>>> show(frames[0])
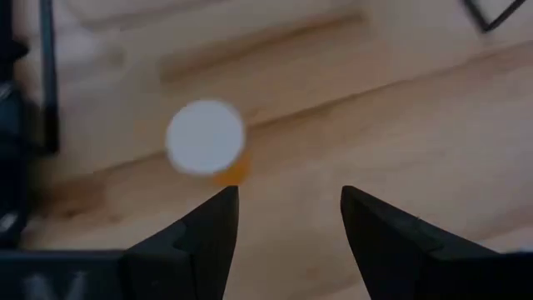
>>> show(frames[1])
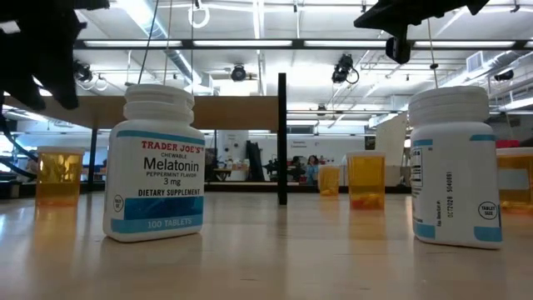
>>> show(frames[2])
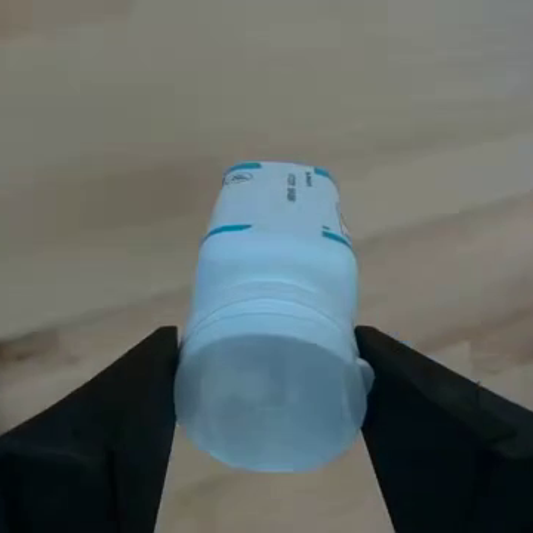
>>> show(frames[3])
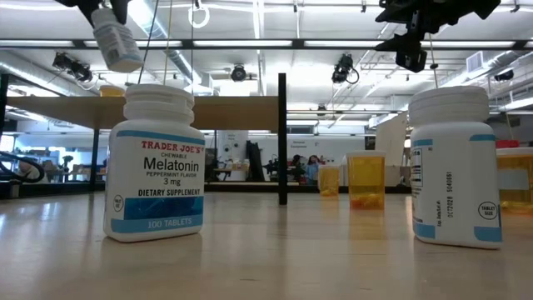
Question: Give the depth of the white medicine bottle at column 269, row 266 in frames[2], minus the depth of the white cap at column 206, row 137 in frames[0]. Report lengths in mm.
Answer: -53 millimeters.

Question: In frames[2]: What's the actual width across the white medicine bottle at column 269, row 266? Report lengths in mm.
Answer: Approximately 33 millimeters.

